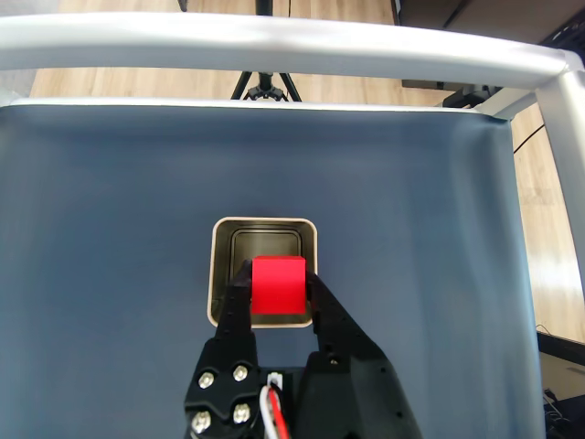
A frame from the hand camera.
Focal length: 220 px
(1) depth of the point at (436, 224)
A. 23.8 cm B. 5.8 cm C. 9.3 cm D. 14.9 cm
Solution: A
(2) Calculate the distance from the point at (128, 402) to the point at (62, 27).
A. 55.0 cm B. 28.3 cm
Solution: B
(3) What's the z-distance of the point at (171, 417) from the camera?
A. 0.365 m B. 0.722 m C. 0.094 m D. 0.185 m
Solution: D
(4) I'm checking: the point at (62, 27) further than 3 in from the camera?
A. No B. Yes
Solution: B
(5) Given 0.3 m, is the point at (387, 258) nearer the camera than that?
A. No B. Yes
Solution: B
